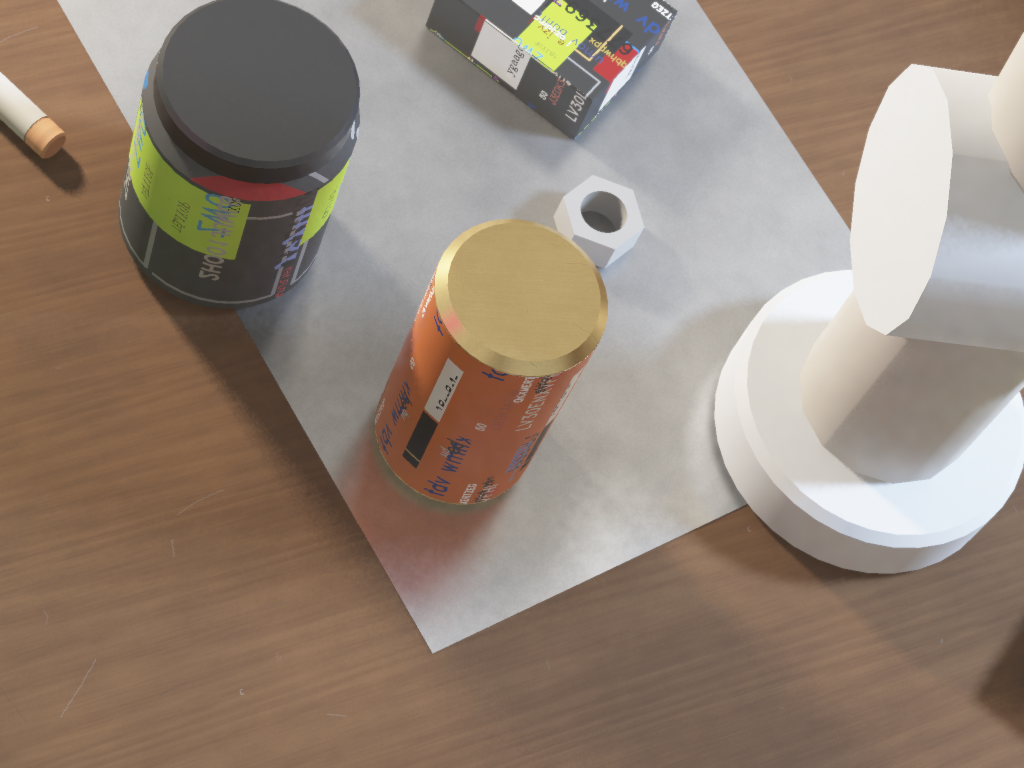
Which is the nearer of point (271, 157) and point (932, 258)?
point (932, 258)

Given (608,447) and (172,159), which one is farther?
(608,447)

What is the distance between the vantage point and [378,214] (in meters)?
1.086

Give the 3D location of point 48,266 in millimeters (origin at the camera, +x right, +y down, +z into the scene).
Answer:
(-188, -48, 1038)

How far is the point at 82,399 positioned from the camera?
101.5 cm

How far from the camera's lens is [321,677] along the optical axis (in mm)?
986

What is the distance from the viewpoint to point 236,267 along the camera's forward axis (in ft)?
3.320

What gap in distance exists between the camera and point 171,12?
110.8 centimetres

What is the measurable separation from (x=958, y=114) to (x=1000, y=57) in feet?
1.111

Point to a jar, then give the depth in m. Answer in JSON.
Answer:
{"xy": [238, 152], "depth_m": 0.952}

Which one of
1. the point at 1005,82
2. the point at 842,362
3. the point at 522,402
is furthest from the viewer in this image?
the point at 842,362

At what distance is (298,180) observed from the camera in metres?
0.971

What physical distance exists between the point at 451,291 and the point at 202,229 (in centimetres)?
11.5

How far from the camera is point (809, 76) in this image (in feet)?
3.859

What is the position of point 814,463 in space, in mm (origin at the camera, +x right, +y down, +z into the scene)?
(123, 32, 1041)

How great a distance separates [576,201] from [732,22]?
0.473ft

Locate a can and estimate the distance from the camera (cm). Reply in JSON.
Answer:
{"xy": [489, 360], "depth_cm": 92.8}

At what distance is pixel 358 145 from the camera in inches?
43.30

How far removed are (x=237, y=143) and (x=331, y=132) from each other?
3.7 cm
